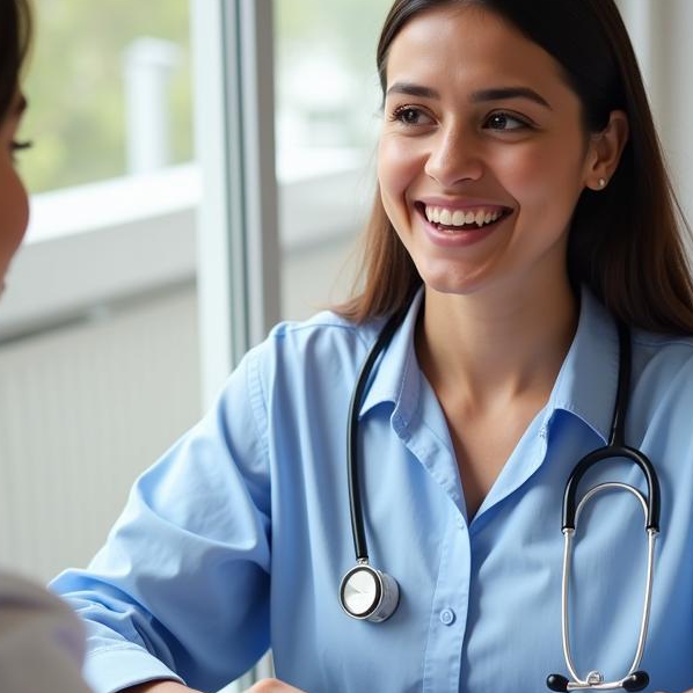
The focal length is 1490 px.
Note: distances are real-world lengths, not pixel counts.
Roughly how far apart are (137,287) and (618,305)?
1.94 metres

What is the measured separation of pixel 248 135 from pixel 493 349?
0.72m

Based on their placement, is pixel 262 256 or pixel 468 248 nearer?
pixel 468 248

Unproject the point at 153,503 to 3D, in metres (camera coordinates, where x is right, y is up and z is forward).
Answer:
(-0.20, -0.16, 1.54)

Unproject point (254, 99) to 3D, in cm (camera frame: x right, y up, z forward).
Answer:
(-13, 36, 214)

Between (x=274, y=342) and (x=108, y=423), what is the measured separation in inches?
63.7

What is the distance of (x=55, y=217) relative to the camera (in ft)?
10.7

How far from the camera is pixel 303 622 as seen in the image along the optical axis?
1509 mm

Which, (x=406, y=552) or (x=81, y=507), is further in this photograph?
(x=81, y=507)

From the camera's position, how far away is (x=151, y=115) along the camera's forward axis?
4988 millimetres

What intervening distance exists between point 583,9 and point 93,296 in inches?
73.3

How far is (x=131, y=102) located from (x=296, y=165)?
634 mm

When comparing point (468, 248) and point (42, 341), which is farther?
point (42, 341)

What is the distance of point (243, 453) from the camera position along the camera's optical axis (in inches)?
61.6

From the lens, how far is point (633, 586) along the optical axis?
1.42 meters

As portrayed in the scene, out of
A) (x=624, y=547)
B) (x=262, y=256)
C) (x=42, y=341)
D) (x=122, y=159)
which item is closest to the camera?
(x=624, y=547)

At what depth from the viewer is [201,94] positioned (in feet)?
7.20

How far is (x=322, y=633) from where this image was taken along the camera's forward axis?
1485 millimetres

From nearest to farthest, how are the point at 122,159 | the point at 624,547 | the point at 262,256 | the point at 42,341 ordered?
the point at 624,547 → the point at 262,256 → the point at 42,341 → the point at 122,159

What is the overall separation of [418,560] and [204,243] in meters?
0.93

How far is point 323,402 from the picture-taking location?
1586 millimetres

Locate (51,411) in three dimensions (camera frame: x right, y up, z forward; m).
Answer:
(-0.60, -0.13, 2.99)

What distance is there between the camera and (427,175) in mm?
1549
